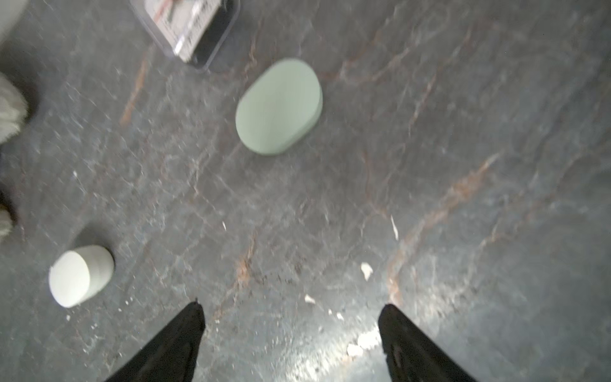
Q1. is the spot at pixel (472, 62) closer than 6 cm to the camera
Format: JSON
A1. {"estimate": false}

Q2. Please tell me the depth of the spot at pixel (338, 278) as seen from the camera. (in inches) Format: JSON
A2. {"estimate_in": 6.1}

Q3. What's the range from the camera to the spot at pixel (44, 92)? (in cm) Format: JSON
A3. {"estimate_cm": 22.2}

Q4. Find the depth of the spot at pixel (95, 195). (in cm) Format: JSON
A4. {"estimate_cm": 21.3}

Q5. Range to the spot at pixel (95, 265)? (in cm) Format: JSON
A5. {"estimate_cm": 19.4}

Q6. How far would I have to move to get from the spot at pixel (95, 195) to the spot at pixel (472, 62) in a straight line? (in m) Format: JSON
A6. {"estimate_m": 0.321}

